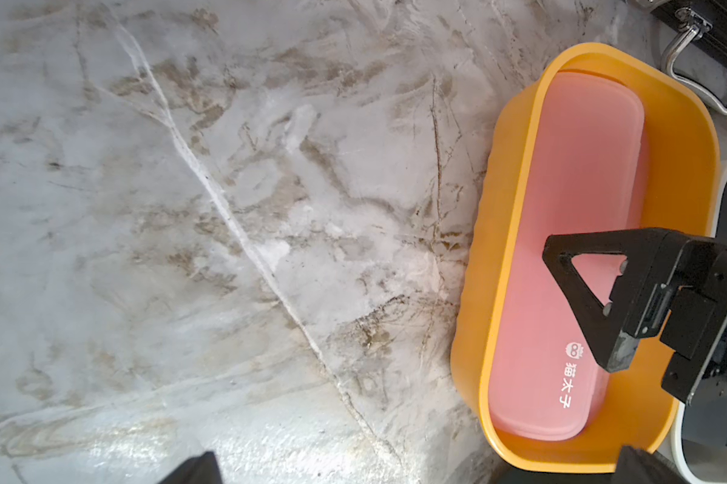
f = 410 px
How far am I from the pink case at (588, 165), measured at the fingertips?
~23.9 cm
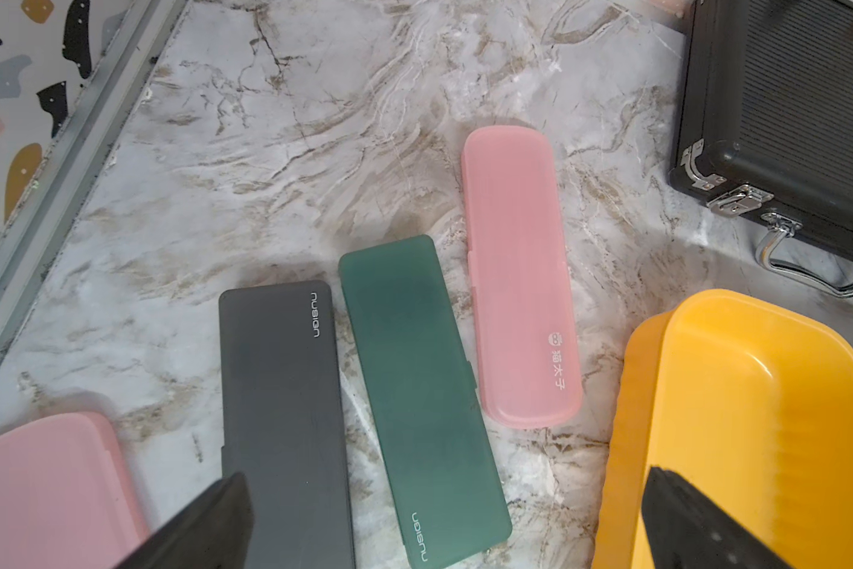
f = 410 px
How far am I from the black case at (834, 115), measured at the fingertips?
~43.3 cm
